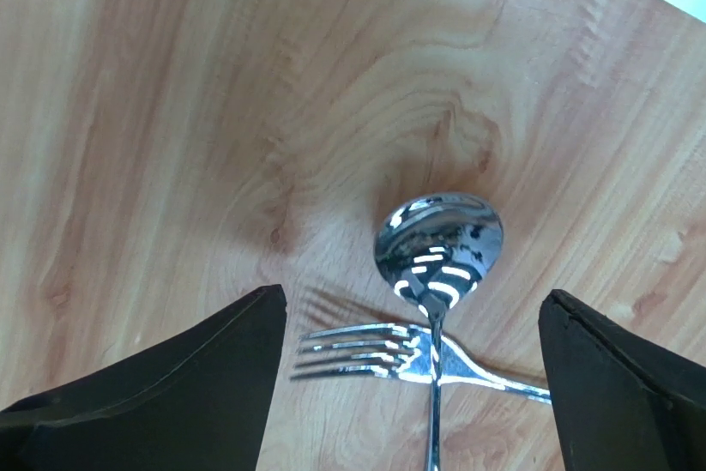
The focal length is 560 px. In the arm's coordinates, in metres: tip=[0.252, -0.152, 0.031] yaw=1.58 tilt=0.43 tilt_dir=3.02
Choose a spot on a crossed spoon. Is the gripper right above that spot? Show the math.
Crossed spoon: pixel (438, 242)
Going straight down, the gripper lands at: (407, 286)
Offset right in the picture ≈ 0.008 m
Offset up in the picture ≈ 0.014 m
Picture right, in the arm's axes = (cos(yaw), sin(yaw)) = (cos(1.58), sin(1.58)) = (-0.009, 1.000)
Picture up, in the arm's axes = (-sin(yaw), cos(yaw)) = (-1.000, -0.009)
Move = offset right × picture right + offset up × picture up = 0.008 × (-0.009, 1.000) + 0.014 × (-1.000, -0.009) = (-0.014, 0.008) m
New position = tip + move = (0.252, -0.152) + (-0.014, 0.008) = (0.238, -0.144) m
Distance to move = √((-0.014)² + 0.008²) = 0.016 m
Lined up (within 0.02 m)? 0.016 < 0.02, so yes
